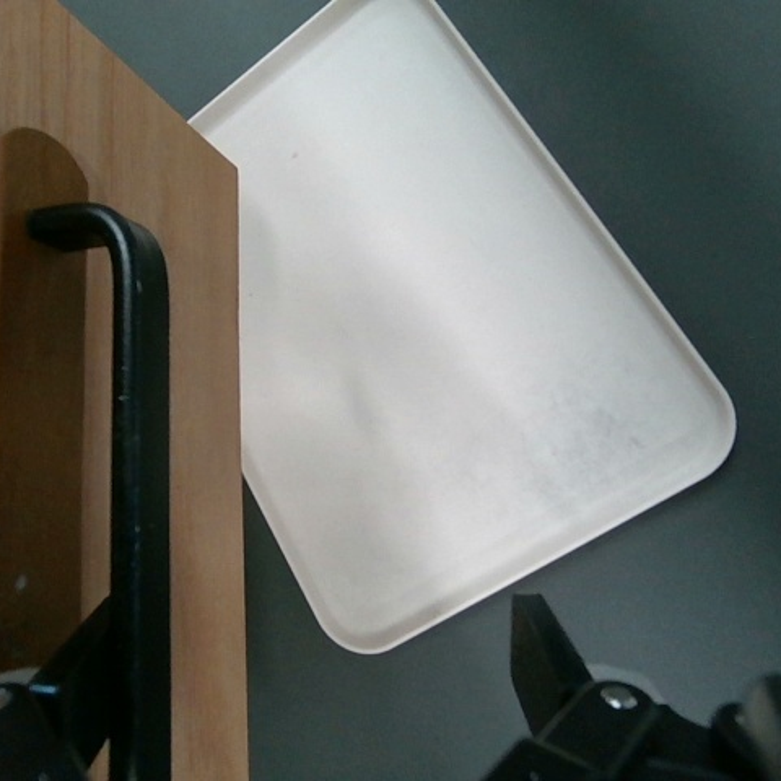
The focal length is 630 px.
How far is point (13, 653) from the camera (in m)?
0.132
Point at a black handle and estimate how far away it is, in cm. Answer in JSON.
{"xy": [78, 226], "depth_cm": 14.6}
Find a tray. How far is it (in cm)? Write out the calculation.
Location: (475, 391)
Opposite edges: (274, 50), (550, 559)
Size in the image = √((550 - 274)² + (559 - 50)²) = 579 px
Actual size ≈ 37.8 cm
Depth = focal length × actual size / size in the image = 630 × 37.8 / 579 = 41.1 cm
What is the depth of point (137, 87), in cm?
19.9
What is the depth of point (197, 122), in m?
0.447
